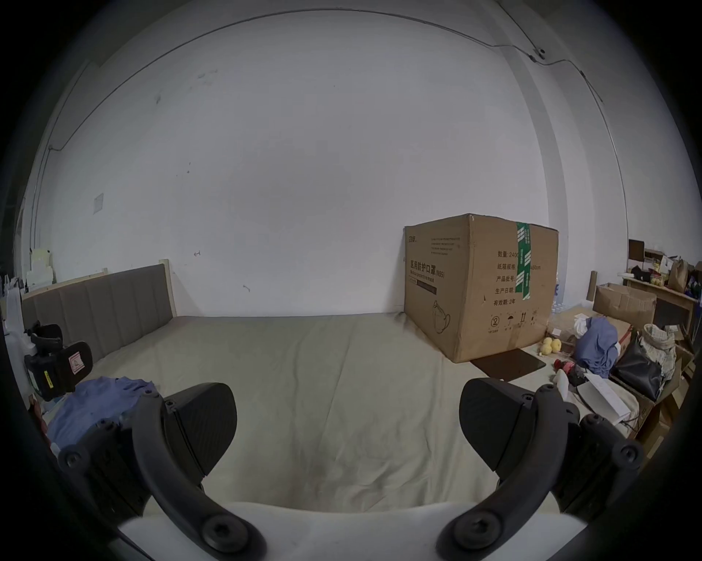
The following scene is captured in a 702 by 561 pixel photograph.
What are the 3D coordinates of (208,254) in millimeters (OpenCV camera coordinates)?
(-849, -160, 1051)

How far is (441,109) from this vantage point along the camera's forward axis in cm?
100.5

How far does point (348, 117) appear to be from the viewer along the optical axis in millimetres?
987

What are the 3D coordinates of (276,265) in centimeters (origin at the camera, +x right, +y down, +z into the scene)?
(-41.7, -8.8, 110.9)

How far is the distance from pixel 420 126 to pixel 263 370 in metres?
1.515

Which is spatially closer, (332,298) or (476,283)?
(476,283)

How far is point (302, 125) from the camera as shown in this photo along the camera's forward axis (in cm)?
97.4

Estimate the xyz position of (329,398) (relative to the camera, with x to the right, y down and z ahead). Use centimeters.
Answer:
(-5.6, 30.8, 49.1)

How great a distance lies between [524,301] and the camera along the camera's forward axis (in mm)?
607

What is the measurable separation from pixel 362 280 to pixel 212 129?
139.1cm

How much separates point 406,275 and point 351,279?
312 millimetres

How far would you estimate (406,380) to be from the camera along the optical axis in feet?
1.837

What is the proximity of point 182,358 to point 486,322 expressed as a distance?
1.126 meters

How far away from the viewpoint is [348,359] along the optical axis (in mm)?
691

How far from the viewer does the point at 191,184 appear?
3.135 ft

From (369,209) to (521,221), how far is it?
122.6 centimetres

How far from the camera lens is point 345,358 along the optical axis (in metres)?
0.702

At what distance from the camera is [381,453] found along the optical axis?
31.4 centimetres

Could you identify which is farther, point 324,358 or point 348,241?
point 348,241

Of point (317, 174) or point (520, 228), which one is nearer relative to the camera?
point (520, 228)

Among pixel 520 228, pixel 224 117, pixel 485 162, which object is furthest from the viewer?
pixel 485 162

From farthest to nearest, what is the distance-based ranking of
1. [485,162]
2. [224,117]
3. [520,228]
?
1. [485,162]
2. [224,117]
3. [520,228]

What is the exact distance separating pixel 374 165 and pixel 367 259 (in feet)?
1.787
